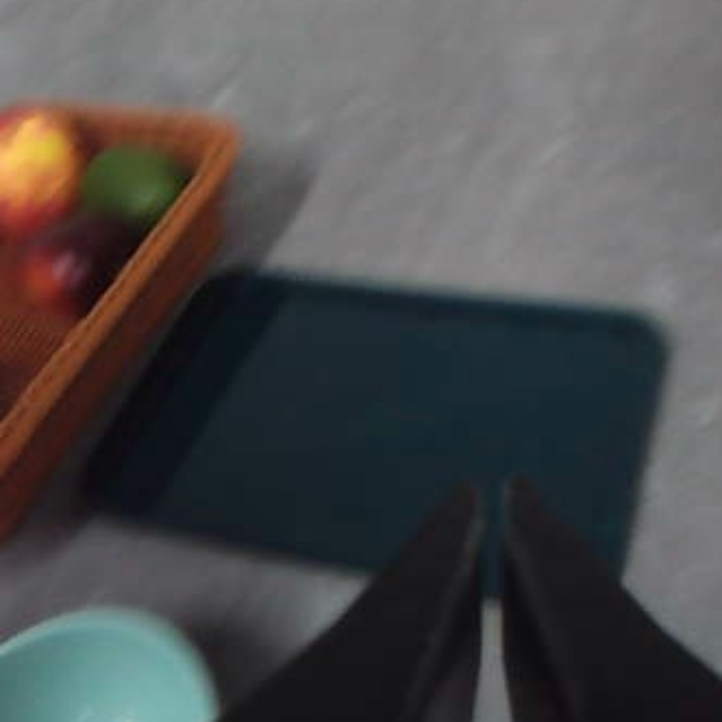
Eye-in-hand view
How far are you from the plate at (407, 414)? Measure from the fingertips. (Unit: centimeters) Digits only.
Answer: 36.2
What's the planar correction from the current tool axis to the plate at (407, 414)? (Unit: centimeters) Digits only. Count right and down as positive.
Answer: [-3.9, 16.5]
